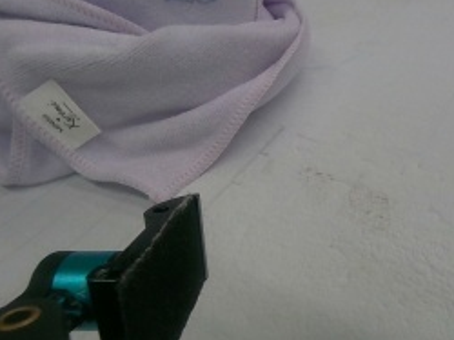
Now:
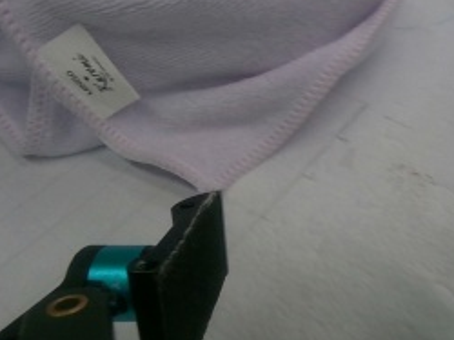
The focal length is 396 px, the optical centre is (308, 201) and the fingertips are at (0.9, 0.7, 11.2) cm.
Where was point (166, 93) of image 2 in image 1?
[122, 128]
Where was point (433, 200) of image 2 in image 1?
[330, 191]
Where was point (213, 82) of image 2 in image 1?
[158, 117]
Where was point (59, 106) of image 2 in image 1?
[36, 142]
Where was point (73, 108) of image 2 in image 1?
[48, 143]
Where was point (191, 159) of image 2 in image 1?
[143, 175]
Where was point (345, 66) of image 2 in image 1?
[258, 97]
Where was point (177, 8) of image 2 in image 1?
[125, 63]
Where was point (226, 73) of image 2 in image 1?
[167, 109]
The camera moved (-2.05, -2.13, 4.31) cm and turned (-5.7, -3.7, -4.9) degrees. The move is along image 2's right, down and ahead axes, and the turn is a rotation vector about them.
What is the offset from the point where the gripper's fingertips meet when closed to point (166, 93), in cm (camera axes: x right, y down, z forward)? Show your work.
Same point in image 1: (122, 128)
Lens distortion: small
With the camera's turn undone = (122, 128) rotated by (5.7, 3.7, 4.9) degrees = (157, 74)
Parallax in y = 74 - 93 = -19 px
Pixels from centre = 74 - 201 = -127 px
Depth = (focal length * move down - pixels from centre * move ahead) / parallax = (396 * (-2.13) - (-127) * 4.31) / (-19) = (-843.48 - (-547.37)) / (-19) = -296.11 / (-19) = 15.6 cm
Right of the camera = (x - centre x) * depth / focal length = (166 - 308) * 15.6 / 396 = -5.6 cm
Down from the camera = (y - centre y) * depth / focal length = (93 - 201) * 15.6 / 396 = -4.3 cm
From the fingertips = (right, down, depth) - fingertips = (-5.6, -4.3, 15.6) - (0.9, 0.7, 11.2) = (-6.5, -5.0, 4.4) cm
Between the fingers? no
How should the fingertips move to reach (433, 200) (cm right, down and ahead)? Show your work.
Same point in image 1: (330, 191)
Lens distortion: small
With the camera's turn undone = (330, 191) rotated by (5.7, 3.7, 4.9) degrees = (359, 154)
Parallax in x = 359 - 433 = -74 px
Pixels from centre = 359 - 308 = 51 px
Depth = (focal length * move right - pixels from centre * move ahead) / parallax = (396 * (-2.05) - 51 * 4.31) / (-74) = (-811.8 - 219.81) / (-74) = -1031.61 / (-74) = 13.9 cm
Right of the camera = (x - centre x) * depth / focal length = (433 - 308) * 13.9 / 396 = 4.4 cm
Down from the camera = (y - centre y) * depth / focal length = (200 - 201) * 13.9 / 396 = 0.0 cm
From the fingertips = (right, down, depth) - fingertips = (4.4, 0.0, 13.9) - (0.9, 0.7, 11.2) = (3.5, -0.7, 2.7) cm
Between the fingers? no
